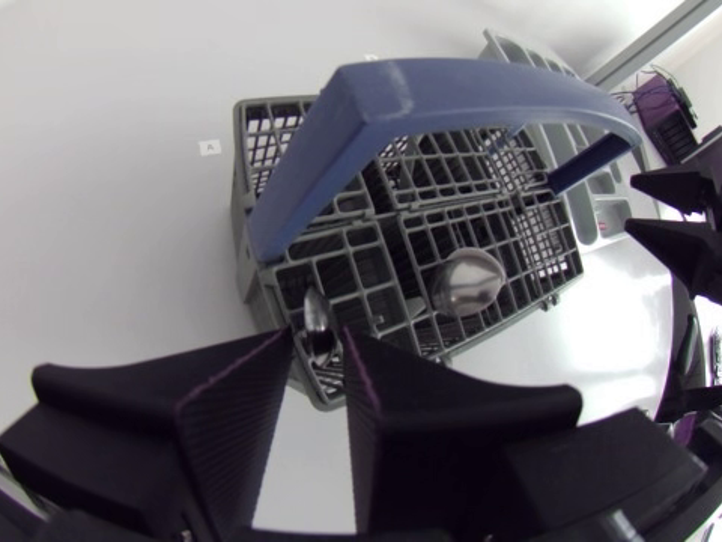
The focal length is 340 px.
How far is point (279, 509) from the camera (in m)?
0.198
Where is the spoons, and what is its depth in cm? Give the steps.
Location: (474, 279)
Opposite edges: (468, 247), (468, 315)
Span in pixels = 315 − 247 = 68 px
Real span ≈ 3.1 cm
Depth = focal length × real span / span in pixels = 340 × 3.1 / 68 = 15.5 cm
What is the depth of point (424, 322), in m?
0.154
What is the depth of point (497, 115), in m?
0.069
